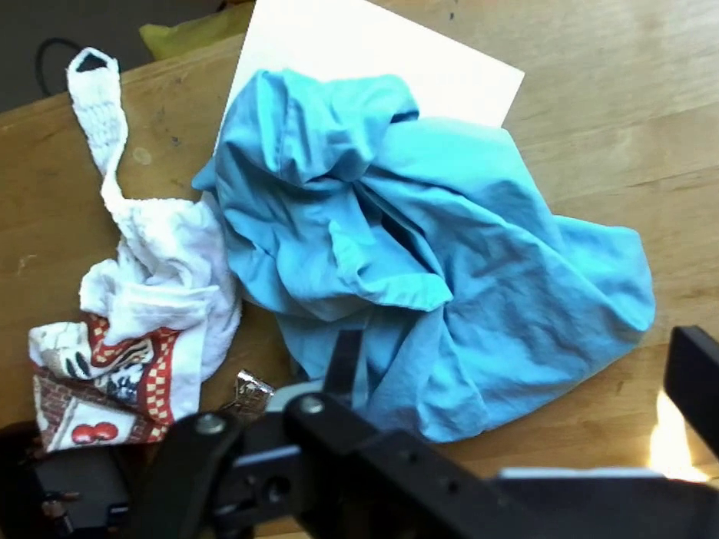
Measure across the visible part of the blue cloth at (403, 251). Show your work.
Physical span ≈ 34.3 cm
Edge pixels: (226, 114), (576, 385)
Span in the image = √((576 − 226)² + (385 − 114)²) = 443 px
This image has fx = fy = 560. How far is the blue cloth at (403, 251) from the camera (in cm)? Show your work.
Distance = focal length × physical span / span in the image = 560 × 34.3 / 443 = 43.4 cm
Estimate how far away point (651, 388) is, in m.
0.50
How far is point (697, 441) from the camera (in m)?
0.51
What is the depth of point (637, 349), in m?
0.49
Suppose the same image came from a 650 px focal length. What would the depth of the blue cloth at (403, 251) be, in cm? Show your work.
Distance = focal length × physical span / span in the image = 650 × 34.3 / 443 = 50.3 cm
